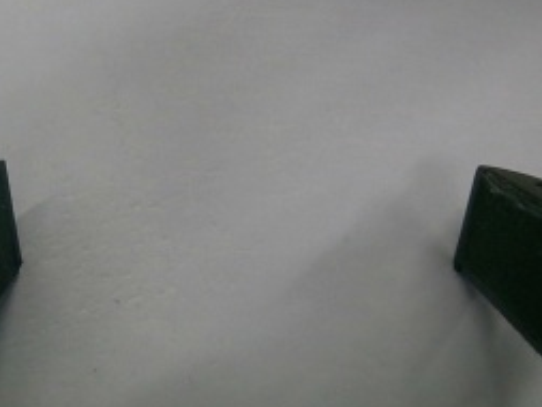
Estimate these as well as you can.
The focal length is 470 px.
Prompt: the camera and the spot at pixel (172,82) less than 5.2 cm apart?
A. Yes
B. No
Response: B. No

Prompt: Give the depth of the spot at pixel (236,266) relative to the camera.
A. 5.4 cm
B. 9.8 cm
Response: B. 9.8 cm

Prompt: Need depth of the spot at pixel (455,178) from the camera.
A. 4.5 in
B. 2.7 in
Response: A. 4.5 in

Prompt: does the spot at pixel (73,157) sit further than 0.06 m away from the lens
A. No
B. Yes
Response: B. Yes

